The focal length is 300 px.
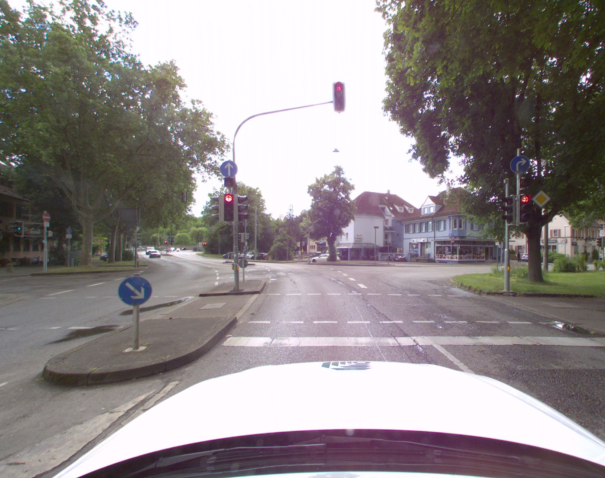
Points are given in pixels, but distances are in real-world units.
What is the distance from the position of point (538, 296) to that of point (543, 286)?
334cm

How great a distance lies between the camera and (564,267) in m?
22.3

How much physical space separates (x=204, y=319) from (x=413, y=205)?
6361 centimetres

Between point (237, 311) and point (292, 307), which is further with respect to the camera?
point (292, 307)

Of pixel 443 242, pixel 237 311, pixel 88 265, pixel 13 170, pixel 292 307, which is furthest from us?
pixel 443 242

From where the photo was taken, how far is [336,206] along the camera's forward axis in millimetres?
36975

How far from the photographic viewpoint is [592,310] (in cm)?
688

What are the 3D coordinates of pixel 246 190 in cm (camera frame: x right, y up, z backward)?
(-1272, 1135, -7424)

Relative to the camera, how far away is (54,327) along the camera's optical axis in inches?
272

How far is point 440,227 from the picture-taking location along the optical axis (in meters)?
44.1

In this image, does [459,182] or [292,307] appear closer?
[292,307]

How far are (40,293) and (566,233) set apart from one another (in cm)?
6312

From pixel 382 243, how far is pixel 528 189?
45.6 m

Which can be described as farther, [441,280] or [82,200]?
[82,200]

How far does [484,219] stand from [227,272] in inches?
664

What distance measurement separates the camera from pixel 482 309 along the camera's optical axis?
7.17 metres

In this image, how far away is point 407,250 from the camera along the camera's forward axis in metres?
51.4

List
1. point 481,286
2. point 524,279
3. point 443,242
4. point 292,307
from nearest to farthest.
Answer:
point 292,307
point 481,286
point 524,279
point 443,242

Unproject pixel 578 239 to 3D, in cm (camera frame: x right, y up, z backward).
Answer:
(4526, 4, -4317)

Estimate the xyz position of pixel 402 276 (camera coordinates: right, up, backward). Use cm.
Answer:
(629, -228, -1783)

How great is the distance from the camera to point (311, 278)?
637 inches

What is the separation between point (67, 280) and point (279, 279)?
12168 mm

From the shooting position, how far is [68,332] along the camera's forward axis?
652 centimetres
